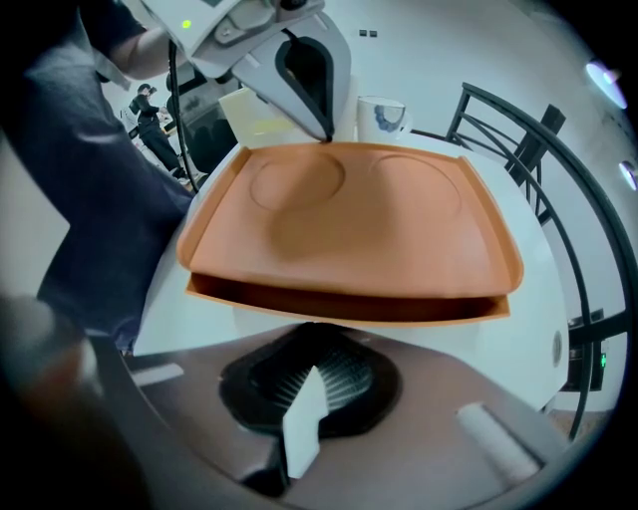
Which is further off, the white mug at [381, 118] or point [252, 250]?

The white mug at [381, 118]

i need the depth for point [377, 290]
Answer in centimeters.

Roughly 7.4 cm

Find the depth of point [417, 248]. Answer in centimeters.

Roughly 8.0 cm

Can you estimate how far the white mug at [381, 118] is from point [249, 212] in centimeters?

Roughly 22.8 cm

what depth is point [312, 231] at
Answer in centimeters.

Roughly 9.1 cm

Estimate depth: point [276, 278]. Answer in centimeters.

Roughly 8.1 cm

